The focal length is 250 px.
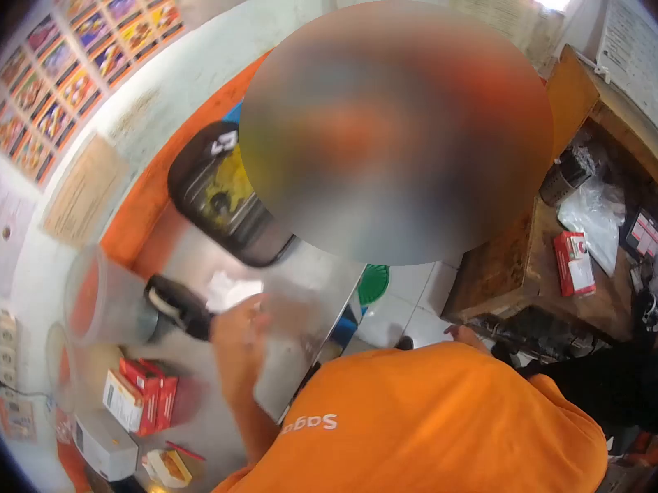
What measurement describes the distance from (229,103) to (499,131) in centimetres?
96.6

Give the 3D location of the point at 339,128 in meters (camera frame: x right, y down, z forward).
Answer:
(0.027, -0.329, 0.651)

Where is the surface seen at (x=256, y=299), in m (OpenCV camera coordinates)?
(-0.095, 0.070, 0.316)

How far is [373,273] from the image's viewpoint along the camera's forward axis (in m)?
0.99

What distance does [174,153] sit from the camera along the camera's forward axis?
2.119ft

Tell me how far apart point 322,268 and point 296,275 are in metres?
0.06

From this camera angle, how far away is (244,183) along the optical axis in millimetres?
642

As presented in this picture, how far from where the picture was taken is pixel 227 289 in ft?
1.78

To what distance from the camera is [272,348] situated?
0.50m

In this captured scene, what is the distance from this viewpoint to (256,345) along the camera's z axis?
0.935ft

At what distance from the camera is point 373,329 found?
1.25 meters

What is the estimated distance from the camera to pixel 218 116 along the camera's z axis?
28.68 inches

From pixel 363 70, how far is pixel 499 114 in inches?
19.84

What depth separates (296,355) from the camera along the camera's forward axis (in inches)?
19.57

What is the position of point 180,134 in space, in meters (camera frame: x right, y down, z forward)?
(-0.466, -0.347, 0.634)

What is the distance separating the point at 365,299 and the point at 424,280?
0.48 meters
